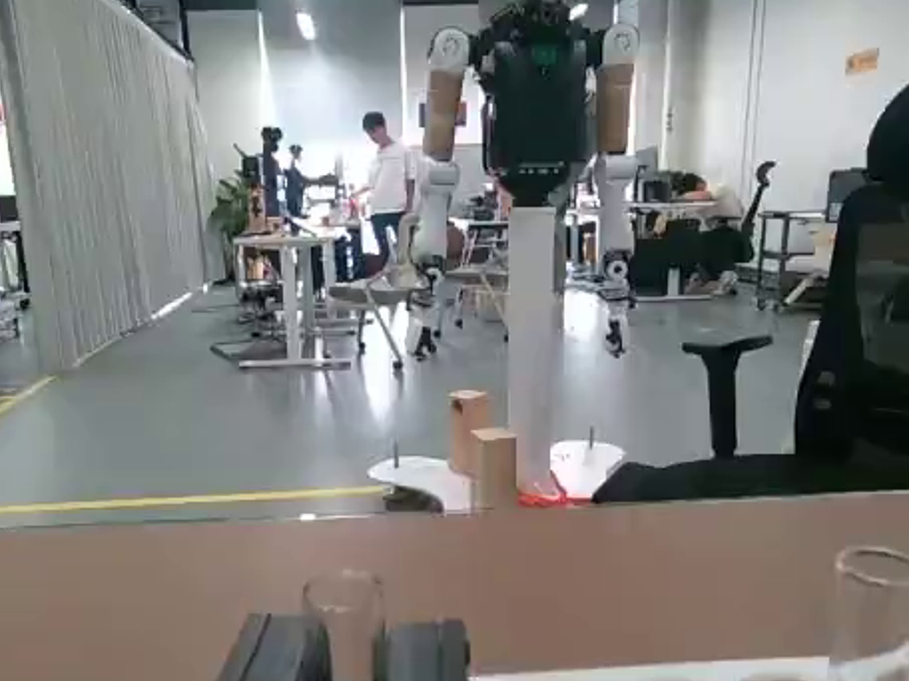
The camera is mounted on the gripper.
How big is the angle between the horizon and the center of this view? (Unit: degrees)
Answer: 12
